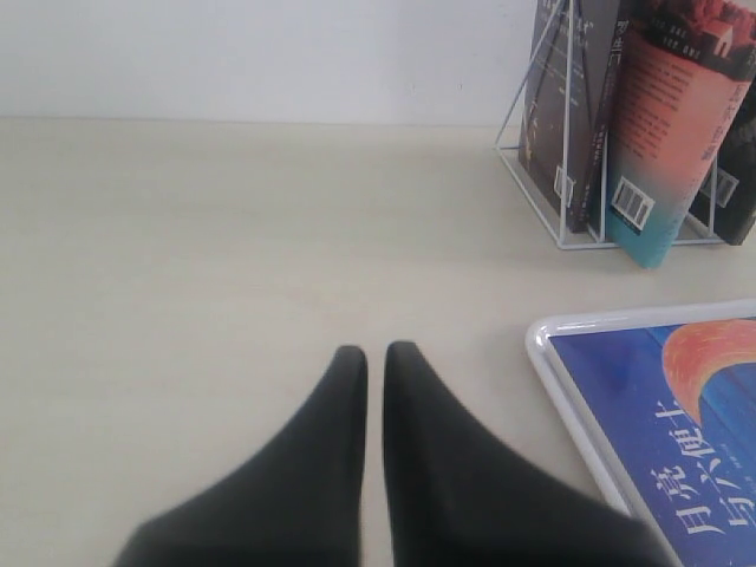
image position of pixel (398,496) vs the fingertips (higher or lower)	lower
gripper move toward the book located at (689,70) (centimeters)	right 22, up 5, forward 33
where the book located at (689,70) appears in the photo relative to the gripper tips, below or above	above
